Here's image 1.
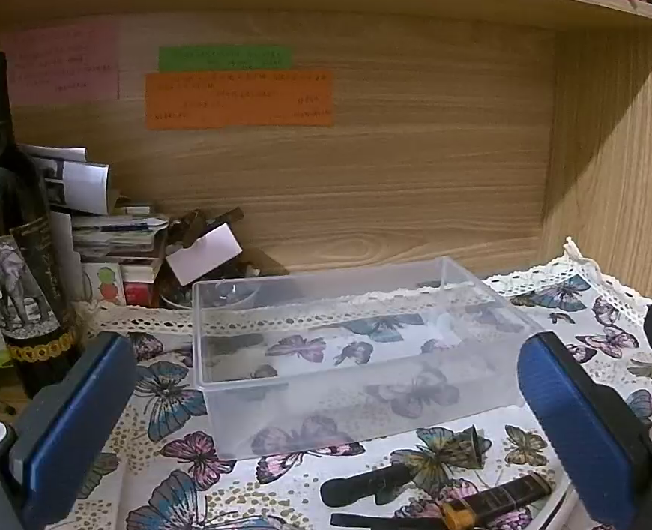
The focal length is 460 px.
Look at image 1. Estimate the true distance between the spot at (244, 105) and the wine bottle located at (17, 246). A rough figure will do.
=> 285 mm
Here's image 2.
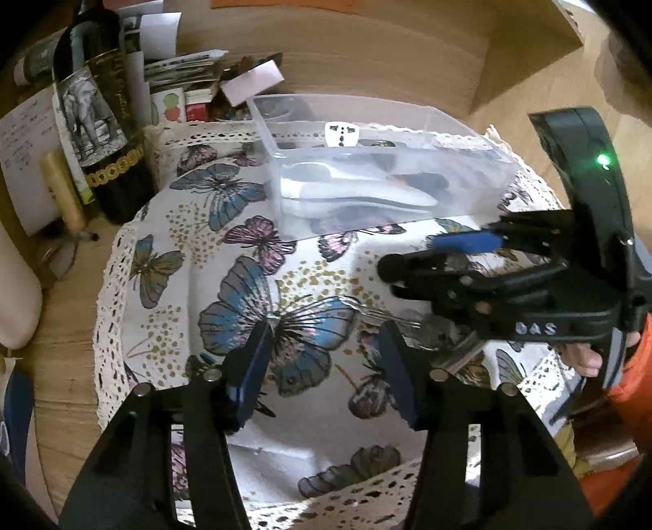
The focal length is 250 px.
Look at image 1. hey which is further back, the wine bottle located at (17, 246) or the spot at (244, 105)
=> The spot at (244, 105)
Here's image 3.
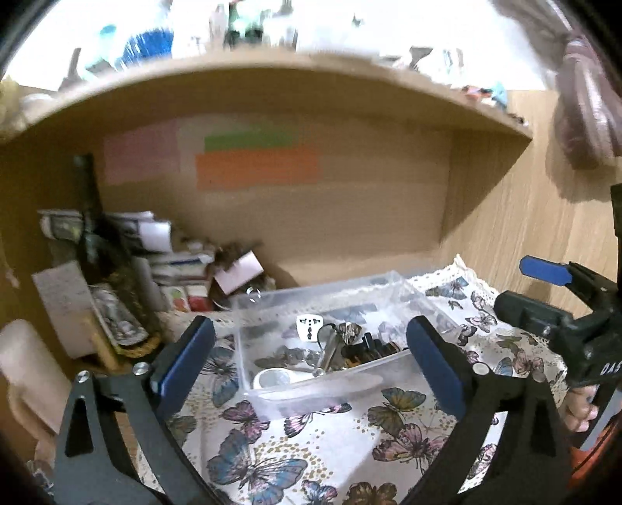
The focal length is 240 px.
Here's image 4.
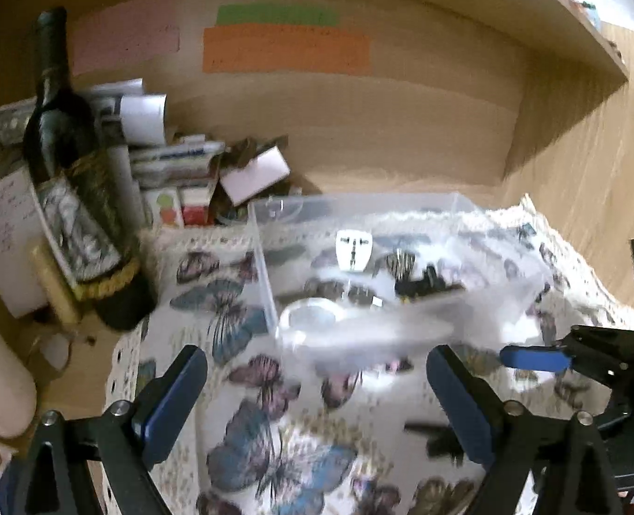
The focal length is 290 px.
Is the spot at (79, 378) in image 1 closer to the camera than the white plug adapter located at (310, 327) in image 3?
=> Yes
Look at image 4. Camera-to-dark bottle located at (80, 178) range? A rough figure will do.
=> 142 mm
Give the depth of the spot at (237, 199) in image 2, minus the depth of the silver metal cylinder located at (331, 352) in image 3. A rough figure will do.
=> -87 mm
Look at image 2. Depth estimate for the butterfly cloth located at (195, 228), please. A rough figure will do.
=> 179 mm
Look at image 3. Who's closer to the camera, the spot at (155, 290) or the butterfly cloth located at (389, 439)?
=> The butterfly cloth located at (389, 439)
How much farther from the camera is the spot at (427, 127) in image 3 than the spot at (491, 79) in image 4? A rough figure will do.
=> 69 mm
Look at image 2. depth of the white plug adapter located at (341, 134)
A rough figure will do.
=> 244 mm
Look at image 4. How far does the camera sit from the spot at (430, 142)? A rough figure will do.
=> 401 mm
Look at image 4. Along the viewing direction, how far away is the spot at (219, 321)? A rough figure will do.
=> 233 mm
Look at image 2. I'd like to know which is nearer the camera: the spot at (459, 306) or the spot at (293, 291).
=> The spot at (459, 306)
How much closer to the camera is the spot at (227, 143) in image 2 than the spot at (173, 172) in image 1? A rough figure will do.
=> 240 mm
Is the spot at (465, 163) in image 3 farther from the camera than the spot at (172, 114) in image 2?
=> Yes
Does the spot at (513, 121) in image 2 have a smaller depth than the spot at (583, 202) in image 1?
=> Yes
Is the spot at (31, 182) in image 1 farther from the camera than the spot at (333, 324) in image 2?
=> Yes
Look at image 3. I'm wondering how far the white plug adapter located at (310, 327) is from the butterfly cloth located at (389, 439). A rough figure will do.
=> 181 mm
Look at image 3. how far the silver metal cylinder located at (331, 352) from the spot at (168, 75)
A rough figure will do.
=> 340 mm
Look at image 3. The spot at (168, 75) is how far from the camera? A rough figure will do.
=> 120 mm
